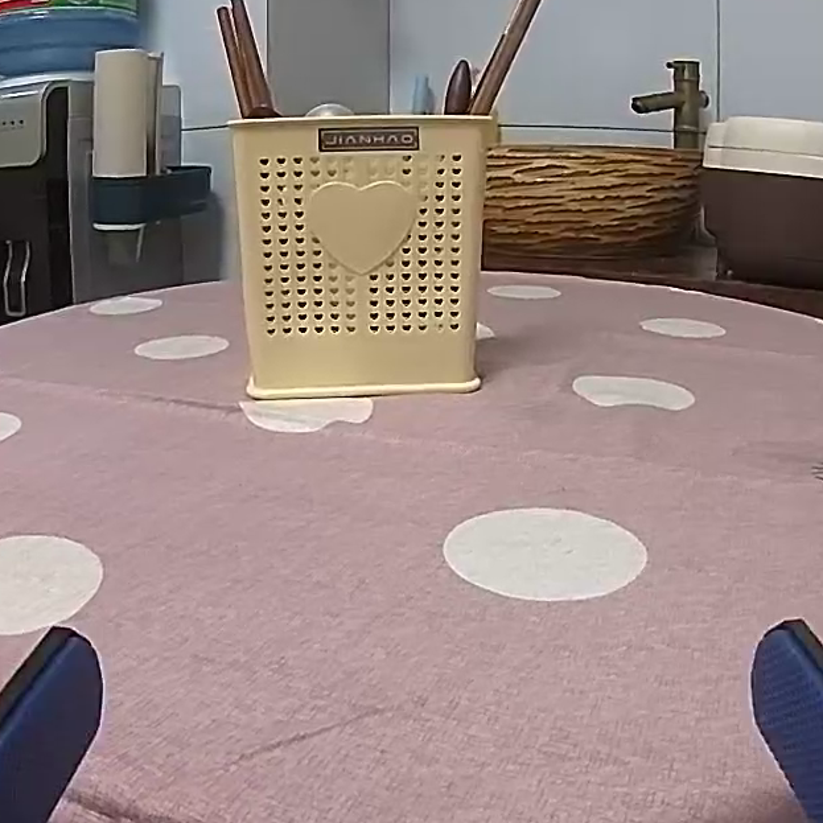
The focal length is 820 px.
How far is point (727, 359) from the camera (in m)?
0.536
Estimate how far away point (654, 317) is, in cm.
66.6
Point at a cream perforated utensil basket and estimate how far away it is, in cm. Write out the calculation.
Position in the image: (361, 217)
Endpoints: (242, 259), (479, 250)
Size in pixels = √((479 − 242)² + (259 − 250)²) = 237 px
Physical size ≈ 12.9 cm
Distance = focal length × physical size ÷ size in pixels = 820 × 12.9 ÷ 237 = 44.6 cm
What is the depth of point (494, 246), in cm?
102.7
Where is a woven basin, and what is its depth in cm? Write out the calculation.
Position in the image: (552, 200)
Endpoints: (591, 145), (591, 255)
Size in pixels = 255 − 145 = 110 px
Physical size ≈ 13.5 cm
Distance = focal length × physical size ÷ size in pixels = 820 × 13.5 ÷ 110 = 100.6 cm
